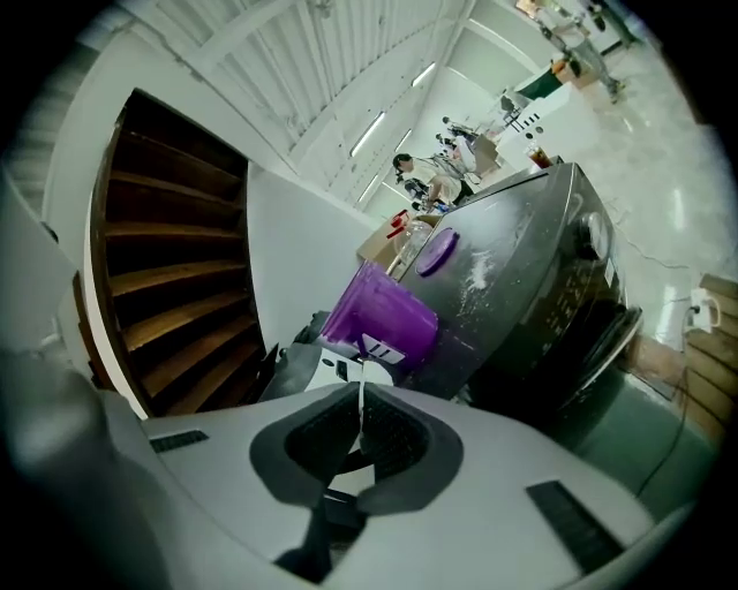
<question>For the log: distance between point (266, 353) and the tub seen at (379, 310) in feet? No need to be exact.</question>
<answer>Approx. 6 ft</answer>
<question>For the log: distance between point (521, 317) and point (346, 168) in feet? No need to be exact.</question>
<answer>Approx. 14 ft</answer>
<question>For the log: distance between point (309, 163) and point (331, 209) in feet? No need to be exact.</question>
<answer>Approx. 5 ft</answer>
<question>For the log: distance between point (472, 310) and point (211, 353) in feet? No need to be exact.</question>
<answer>Approx. 5 ft</answer>
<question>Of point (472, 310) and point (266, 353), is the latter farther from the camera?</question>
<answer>Yes</answer>
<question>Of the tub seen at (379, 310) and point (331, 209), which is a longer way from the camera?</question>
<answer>Point (331, 209)</answer>
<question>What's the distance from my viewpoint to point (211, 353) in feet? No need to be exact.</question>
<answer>Approx. 3 ft</answer>
